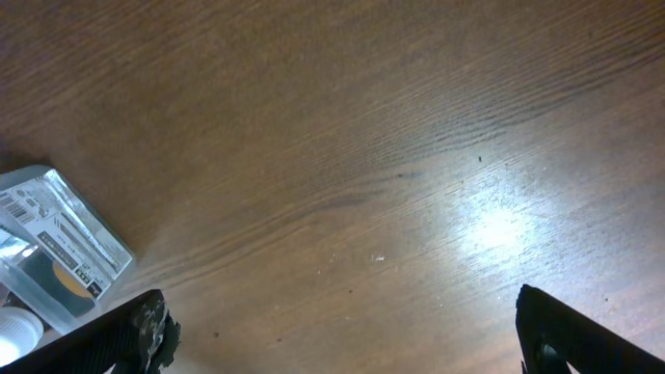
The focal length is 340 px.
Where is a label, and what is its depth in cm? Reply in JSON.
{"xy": [40, 202], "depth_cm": 22.8}
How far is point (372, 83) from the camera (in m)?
0.257
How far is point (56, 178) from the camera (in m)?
0.254
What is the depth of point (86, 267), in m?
0.236
